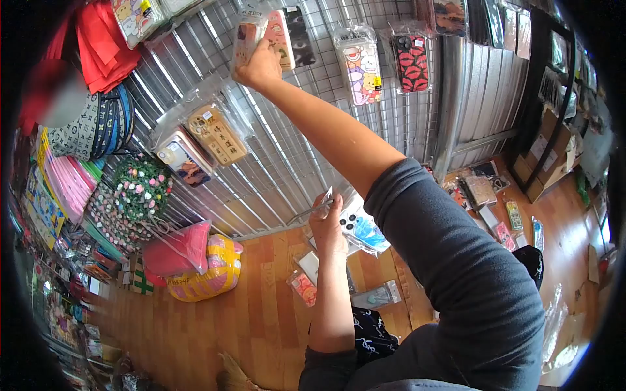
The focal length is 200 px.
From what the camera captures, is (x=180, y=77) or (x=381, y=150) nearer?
(x=381, y=150)

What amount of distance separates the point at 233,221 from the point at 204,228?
0.524 feet

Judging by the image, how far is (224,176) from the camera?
69.7 cm

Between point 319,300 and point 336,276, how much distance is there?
0.173 feet

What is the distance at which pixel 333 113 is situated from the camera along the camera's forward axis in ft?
0.781

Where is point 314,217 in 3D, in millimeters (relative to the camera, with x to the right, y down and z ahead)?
(-3, 35, 359)

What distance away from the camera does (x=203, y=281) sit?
80.6 centimetres

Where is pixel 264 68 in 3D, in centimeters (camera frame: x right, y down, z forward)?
(-8.2, -20.7, 26.3)

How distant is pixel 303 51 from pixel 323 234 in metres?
0.412

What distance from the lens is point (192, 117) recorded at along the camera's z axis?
0.363 metres

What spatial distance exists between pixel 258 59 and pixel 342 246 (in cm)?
35.0

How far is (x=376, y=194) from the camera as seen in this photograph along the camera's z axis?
0.219 metres

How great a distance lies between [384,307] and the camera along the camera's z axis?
707 mm

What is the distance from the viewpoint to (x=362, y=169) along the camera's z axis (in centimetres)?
23.2

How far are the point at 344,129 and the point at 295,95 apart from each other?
0.308ft

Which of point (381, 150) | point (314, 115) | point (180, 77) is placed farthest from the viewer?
point (180, 77)

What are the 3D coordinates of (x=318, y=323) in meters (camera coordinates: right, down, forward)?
(0.005, 0.217, 0.298)

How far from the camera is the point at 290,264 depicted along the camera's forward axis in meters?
0.933

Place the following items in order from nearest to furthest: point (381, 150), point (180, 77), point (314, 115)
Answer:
1. point (381, 150)
2. point (314, 115)
3. point (180, 77)

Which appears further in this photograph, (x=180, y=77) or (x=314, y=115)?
(x=180, y=77)

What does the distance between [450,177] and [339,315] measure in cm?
94.8

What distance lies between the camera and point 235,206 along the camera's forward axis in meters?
0.862
